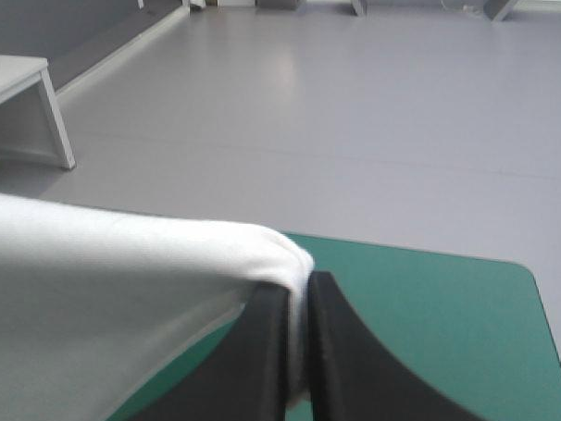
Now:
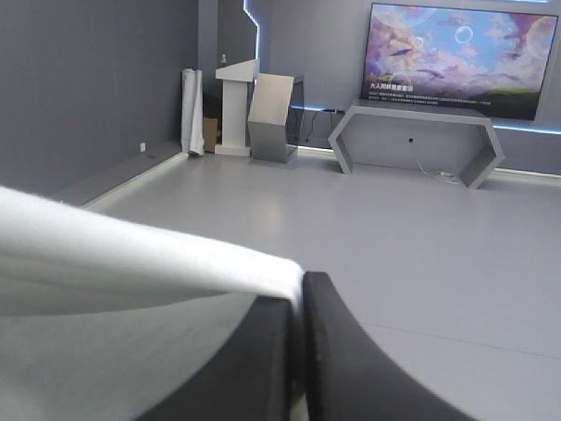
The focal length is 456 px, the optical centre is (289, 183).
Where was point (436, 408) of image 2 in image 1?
on the gripper
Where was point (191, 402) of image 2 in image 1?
on the gripper
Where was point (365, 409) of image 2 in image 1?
on the gripper
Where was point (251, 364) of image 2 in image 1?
on the gripper
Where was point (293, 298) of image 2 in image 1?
on the gripper
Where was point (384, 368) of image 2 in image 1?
on the gripper
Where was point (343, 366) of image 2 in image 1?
on the gripper
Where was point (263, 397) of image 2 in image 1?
on the gripper
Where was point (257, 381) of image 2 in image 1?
on the gripper
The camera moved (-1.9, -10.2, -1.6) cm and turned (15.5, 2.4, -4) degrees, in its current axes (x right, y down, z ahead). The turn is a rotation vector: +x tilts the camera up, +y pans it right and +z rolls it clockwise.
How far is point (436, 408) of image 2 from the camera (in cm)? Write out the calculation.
Match in image 1: it moves with the camera, so can't triangulate
Estimated depth: about 6.3 cm
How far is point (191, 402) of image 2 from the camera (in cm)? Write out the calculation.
Match in image 1: it moves with the camera, so can't triangulate
Estimated depth: about 6.5 cm
